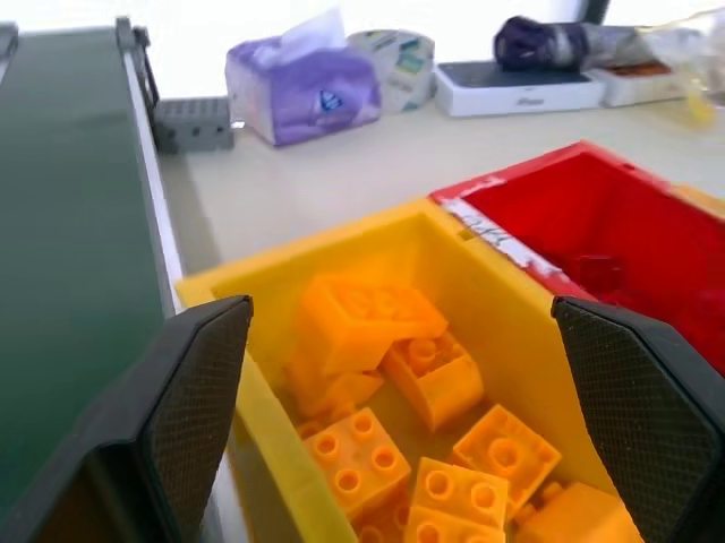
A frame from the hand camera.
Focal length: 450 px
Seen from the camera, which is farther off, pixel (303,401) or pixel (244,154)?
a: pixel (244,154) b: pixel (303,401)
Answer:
a
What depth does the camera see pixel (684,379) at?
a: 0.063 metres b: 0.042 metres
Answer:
a
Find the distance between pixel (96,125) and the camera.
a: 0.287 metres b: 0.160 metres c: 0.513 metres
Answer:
a
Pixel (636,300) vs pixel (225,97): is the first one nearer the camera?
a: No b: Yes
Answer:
b
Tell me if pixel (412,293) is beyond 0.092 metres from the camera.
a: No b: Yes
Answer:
b
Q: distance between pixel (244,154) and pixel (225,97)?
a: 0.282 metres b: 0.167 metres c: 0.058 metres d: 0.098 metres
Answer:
c
